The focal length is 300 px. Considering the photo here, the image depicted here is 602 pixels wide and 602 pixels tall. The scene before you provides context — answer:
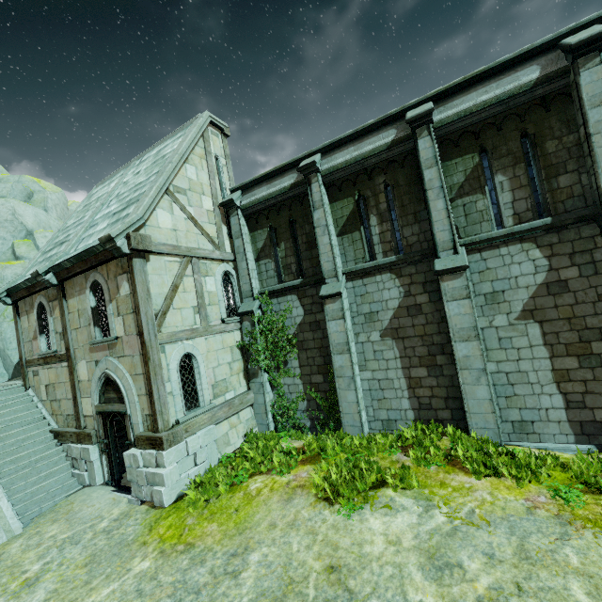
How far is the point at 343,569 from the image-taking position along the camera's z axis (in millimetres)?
5184

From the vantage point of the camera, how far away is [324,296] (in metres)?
10.2

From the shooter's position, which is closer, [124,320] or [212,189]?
[124,320]

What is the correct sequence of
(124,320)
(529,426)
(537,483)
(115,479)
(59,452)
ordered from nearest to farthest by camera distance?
1. (537,483)
2. (529,426)
3. (124,320)
4. (115,479)
5. (59,452)

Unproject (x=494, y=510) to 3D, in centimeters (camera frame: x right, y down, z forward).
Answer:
(353, 383, 550)

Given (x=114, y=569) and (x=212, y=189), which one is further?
(x=212, y=189)

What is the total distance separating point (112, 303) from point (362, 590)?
941cm

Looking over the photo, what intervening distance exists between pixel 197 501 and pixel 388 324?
23.9 ft

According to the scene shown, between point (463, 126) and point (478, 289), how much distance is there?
4695 mm

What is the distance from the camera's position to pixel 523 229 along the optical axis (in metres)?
8.04

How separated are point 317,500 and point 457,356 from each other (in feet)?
17.1

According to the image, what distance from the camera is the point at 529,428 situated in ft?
25.9

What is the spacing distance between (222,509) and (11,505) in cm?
677

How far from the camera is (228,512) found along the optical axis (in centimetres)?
731

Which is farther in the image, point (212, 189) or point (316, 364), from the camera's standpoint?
point (212, 189)

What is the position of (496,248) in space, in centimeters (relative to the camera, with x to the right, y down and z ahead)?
(547, -146, 844)

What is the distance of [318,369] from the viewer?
36.0ft

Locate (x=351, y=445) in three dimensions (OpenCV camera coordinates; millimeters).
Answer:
(1455, 4175, 8703)

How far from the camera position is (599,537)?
4.58 metres

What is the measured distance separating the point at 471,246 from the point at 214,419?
31.4 feet

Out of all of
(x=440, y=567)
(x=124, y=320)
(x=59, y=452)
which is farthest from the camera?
(x=59, y=452)

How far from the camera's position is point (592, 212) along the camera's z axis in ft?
24.2

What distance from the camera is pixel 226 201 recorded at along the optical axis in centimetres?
1208
